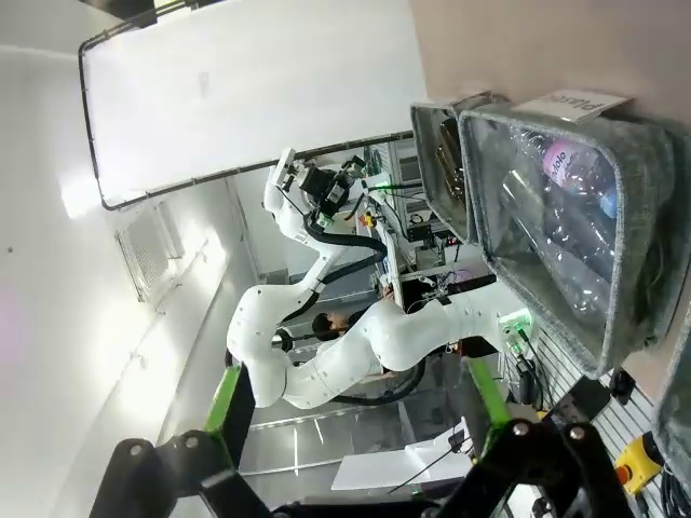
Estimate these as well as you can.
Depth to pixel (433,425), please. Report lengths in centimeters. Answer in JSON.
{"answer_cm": 347.1}
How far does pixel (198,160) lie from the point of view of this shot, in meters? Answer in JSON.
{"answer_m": 1.709}
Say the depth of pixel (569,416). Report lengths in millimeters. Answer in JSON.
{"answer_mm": 548}
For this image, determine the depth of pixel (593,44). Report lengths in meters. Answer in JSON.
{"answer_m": 0.295}
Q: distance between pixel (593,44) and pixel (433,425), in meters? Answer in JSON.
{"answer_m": 3.662}
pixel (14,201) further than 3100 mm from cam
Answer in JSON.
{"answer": false}
